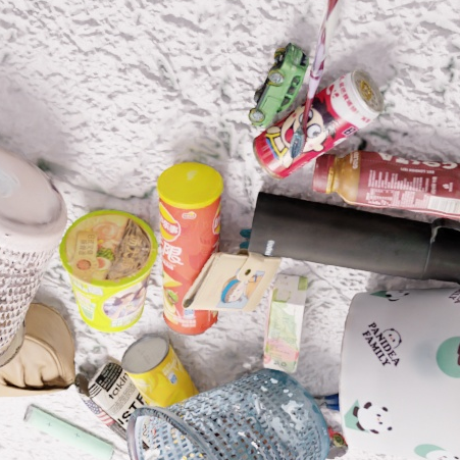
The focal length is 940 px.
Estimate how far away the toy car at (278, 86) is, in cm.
91.7
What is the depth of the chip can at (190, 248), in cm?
107.6
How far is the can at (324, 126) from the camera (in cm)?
93.4
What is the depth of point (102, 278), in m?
1.052
